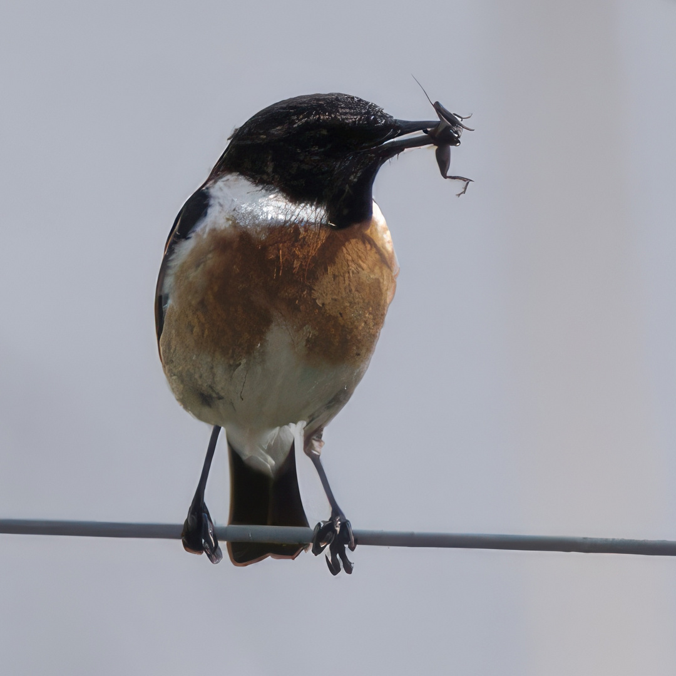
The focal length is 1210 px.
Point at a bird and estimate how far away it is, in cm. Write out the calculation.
Location: (283, 303)
Opposite edges: (229, 556), (330, 93)
Size in the image = √((330 - 229)² + (556 - 93)²) = 474 px
Real size ≈ 11.0 cm
Depth = focal length · real size / size in the image = 1210 · 11.0 / 474 = 28.1 cm
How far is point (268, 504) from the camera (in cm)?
30.1
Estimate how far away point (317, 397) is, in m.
0.288
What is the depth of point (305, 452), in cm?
30.5
